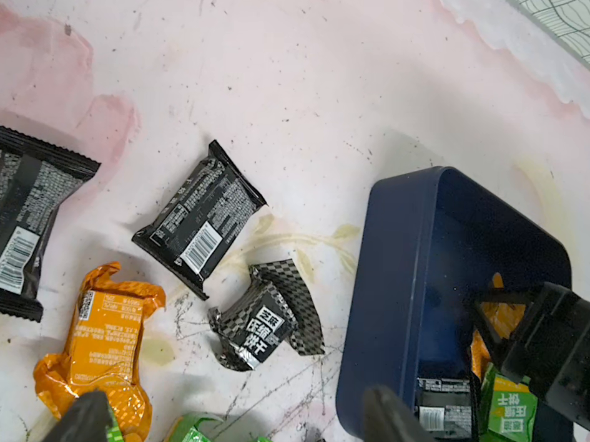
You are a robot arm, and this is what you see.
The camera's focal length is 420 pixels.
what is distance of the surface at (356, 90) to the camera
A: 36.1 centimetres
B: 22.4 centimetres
A
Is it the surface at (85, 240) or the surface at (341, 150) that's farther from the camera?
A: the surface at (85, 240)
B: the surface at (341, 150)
B
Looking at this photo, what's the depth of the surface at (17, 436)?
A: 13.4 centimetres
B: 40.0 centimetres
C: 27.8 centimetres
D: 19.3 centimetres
D
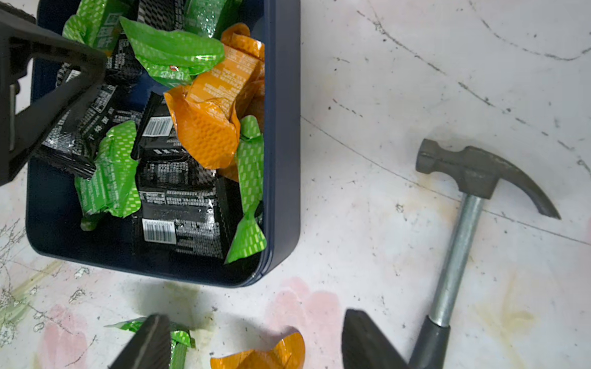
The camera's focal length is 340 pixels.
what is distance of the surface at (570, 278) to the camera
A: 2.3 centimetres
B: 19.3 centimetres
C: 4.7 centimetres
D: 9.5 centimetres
B
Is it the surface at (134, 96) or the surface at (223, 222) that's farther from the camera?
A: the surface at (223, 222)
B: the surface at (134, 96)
B
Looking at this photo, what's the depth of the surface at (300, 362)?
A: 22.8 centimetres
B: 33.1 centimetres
A
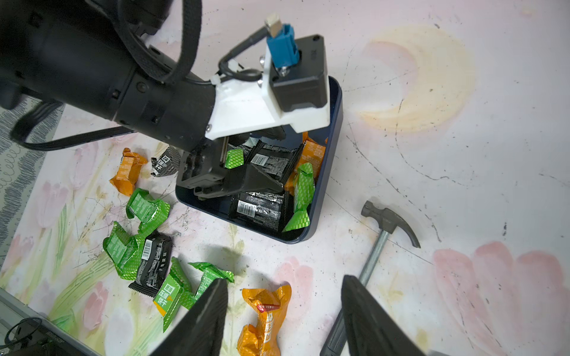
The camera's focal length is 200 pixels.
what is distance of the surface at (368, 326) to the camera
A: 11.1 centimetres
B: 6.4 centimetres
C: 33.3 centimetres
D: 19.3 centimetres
B
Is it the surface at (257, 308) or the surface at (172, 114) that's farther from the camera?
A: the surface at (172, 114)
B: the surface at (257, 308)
B
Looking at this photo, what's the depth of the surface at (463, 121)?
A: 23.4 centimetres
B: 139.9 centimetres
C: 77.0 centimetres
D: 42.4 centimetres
A
